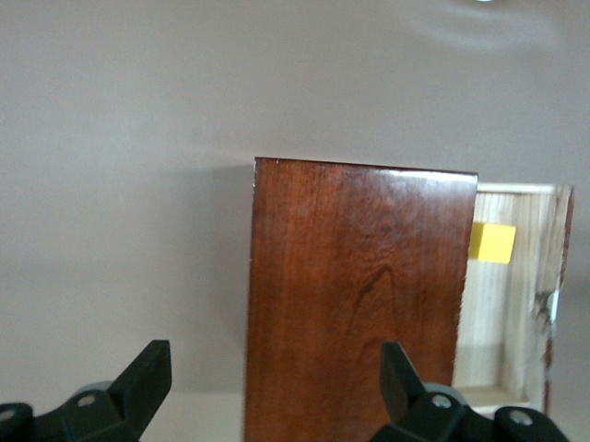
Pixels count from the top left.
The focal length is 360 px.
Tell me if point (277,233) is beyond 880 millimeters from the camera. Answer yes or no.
No.
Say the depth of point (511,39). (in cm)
60.9 centimeters.
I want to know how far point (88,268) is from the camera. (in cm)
58.8 centimeters.
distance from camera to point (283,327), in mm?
409 millimeters.
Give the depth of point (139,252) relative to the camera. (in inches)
23.4 inches.
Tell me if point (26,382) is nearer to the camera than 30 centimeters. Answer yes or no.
No.
